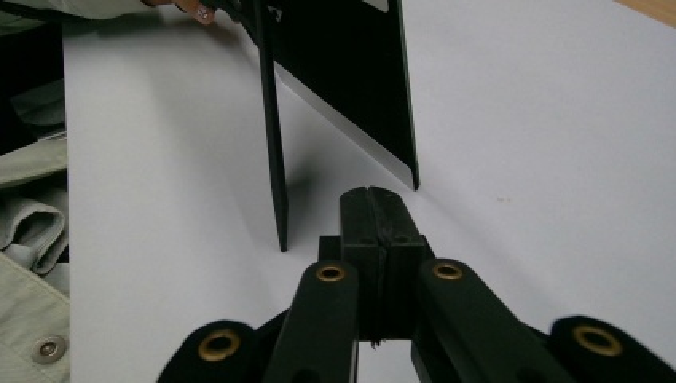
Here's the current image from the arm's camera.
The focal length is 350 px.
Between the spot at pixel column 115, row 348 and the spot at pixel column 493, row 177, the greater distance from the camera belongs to the spot at pixel column 493, row 177.
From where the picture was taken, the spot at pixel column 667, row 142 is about 0.235 m away.
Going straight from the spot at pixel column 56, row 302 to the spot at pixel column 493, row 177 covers 0.307 m.
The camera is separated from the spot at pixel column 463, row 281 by 0.068 m.
